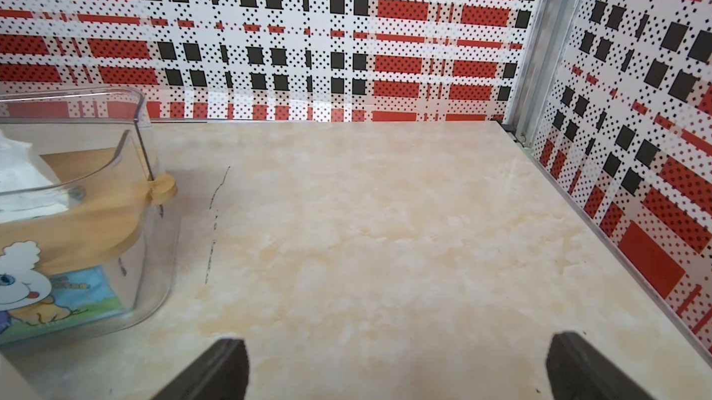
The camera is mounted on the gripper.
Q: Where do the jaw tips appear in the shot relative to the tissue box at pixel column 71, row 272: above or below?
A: Below.
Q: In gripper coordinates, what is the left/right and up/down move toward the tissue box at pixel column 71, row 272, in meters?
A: left by 0.178; down by 0.041
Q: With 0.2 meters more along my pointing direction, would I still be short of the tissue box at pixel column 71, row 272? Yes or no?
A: No.
